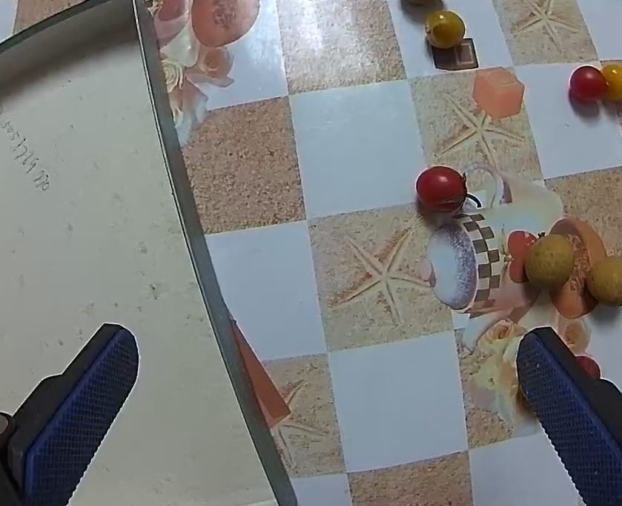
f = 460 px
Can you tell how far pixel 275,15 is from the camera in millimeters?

About 231 mm

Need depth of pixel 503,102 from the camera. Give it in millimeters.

About 221 mm

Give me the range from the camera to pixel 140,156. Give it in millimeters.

About 227 mm

